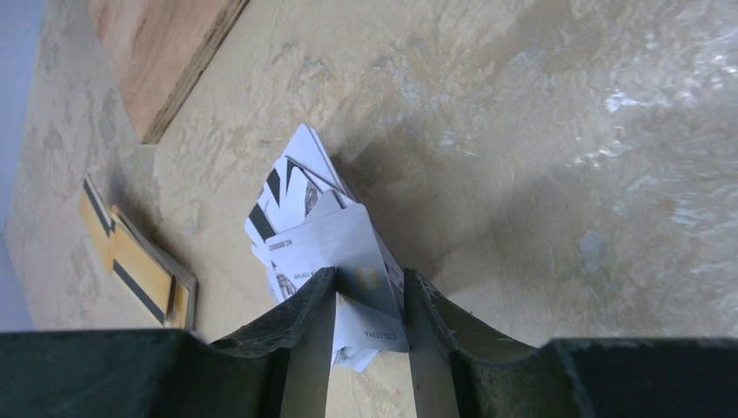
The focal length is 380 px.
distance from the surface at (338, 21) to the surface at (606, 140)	13.2 cm.
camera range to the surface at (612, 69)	12.3 cm.
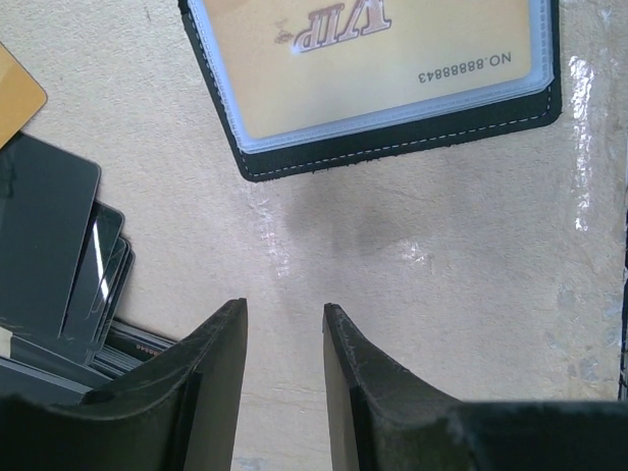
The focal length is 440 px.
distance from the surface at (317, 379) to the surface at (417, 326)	5.6 cm.
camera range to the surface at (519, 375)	18.0 cm.
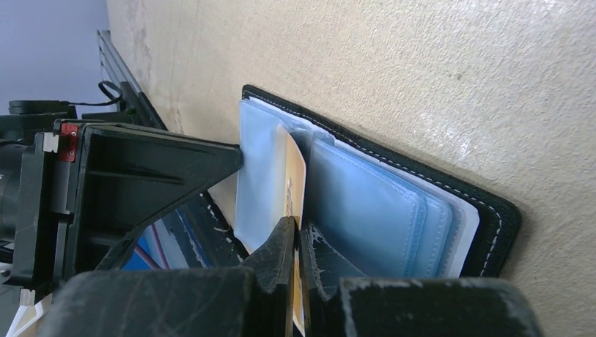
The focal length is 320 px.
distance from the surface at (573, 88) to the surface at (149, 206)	19.3 cm.
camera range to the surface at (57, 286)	17.5 cm.
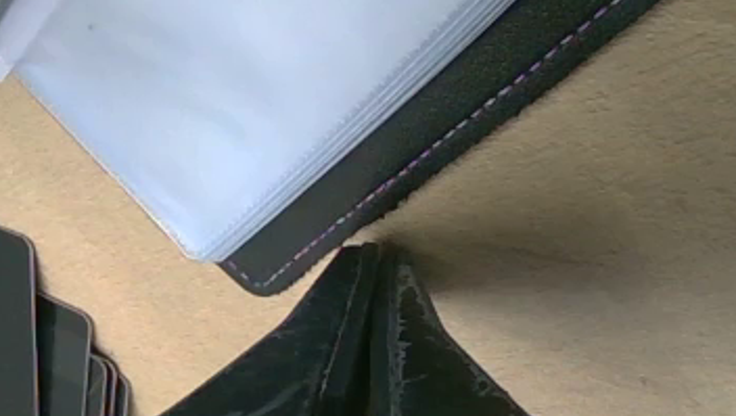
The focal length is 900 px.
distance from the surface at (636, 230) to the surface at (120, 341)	12.7 cm.
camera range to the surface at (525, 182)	13.0 cm.
